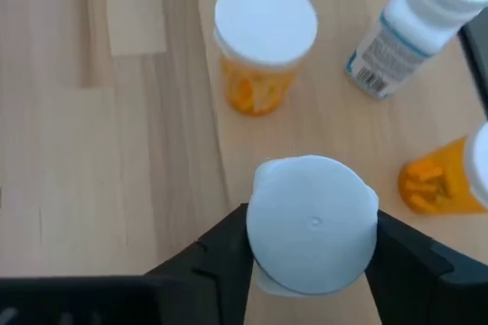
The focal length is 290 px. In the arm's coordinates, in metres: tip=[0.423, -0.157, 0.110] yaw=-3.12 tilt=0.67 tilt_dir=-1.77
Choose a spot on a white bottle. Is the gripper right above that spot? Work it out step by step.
White bottle: pixel (310, 236)
Spot straight below the gripper: (310, 212)
Error right in the picture ≈ -0.006 m
Error up in the picture ≈ -0.011 m
Picture right, in the arm's axes = (cos(yaw), sin(yaw)) = (cos(-3.12), sin(-3.12)) = (-1.000, -0.022)
Picture up, in the arm's axes = (-sin(yaw), cos(yaw)) = (0.022, -1.000)
Move = error right * picture right + error up * picture up = -0.006 * (-1.000, -0.022) + (-0.011) * (0.022, -1.000) = (0.006, 0.011) m
Target = tip + move = (0.423, -0.157) + (0.006, 0.011) = (0.429, -0.146) m
Distance to move = sqrt(0.006^2 + 0.011^2) = 0.013 m
Lined up (within 0.02 m)? 0.013 < 0.02, so yes
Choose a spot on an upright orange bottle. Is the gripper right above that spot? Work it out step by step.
Upright orange bottle: pixel (261, 54)
Spot straight below the gripper: (310, 212)
Error right in the picture ≈ -0.021 m
Error up in the picture ≈ 0.064 m
Picture right, in the arm's axes = (cos(yaw), sin(yaw)) = (cos(-3.12), sin(-3.12)) = (-1.000, -0.022)
Picture up, in the arm's axes = (-sin(yaw), cos(yaw)) = (0.022, -1.000)
Move = error right * picture right + error up * picture up = -0.021 * (-1.000, -0.022) + 0.064 * (0.022, -1.000) = (0.022, -0.064) m
Target = tip + move = (0.423, -0.157) + (0.022, -0.064) = (0.445, -0.221) m
Distance to move = sqrt(0.022^2 + (-0.064)^2) = 0.068 m
Lined up (within 0.02 m)? 0.068 >= 0.02, so no
